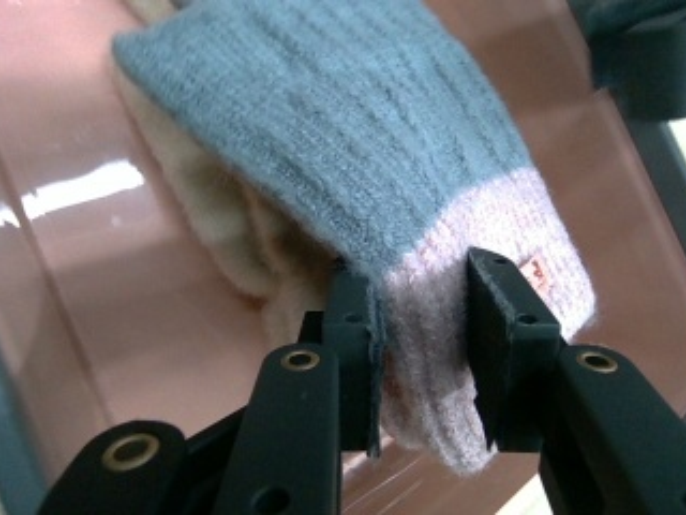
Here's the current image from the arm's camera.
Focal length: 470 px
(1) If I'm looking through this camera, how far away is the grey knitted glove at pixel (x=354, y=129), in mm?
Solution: 99
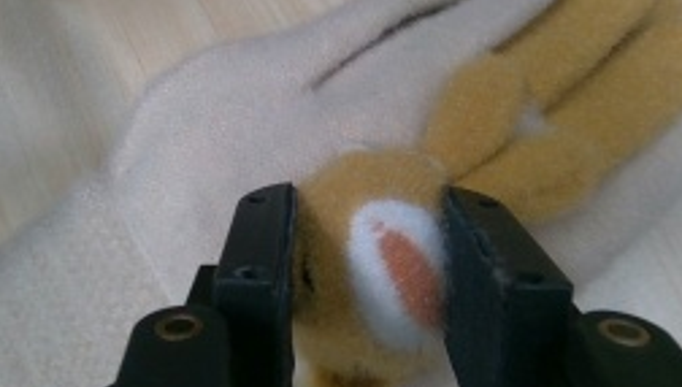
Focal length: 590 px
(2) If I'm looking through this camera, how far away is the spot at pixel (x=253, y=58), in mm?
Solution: 118
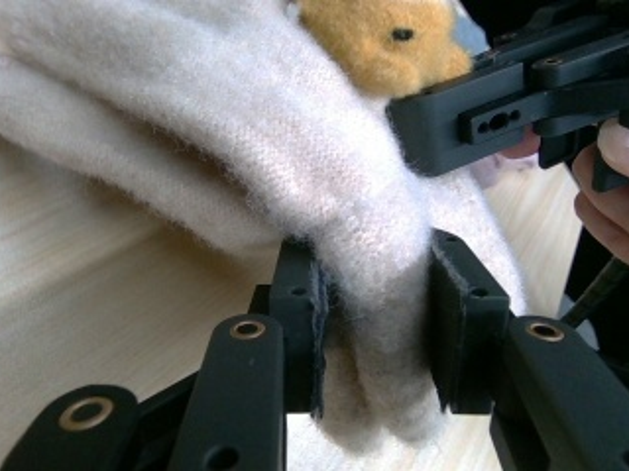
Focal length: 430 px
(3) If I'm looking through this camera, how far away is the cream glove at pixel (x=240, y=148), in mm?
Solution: 84
